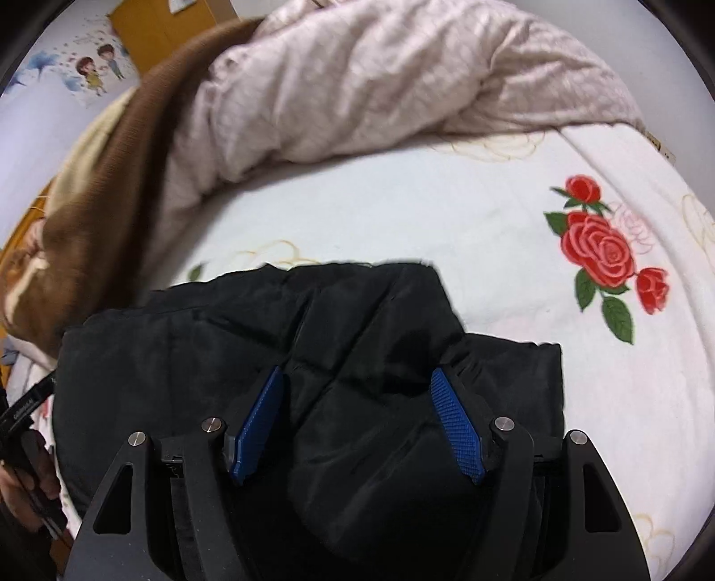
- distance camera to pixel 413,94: 29 centimeters.
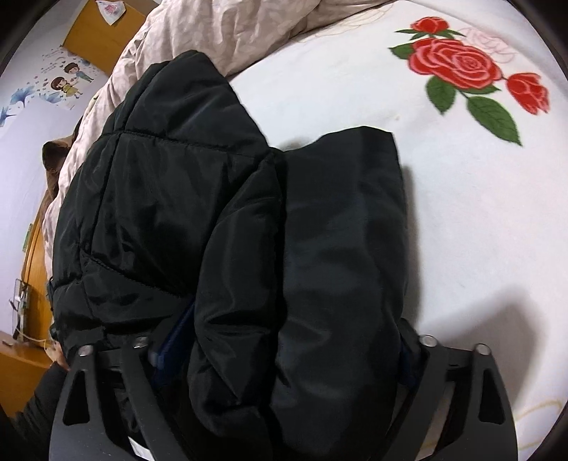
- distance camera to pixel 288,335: 7 centimeters.
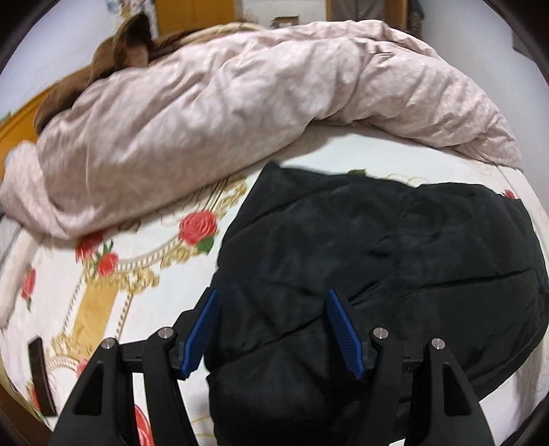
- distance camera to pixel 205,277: 26 centimeters.
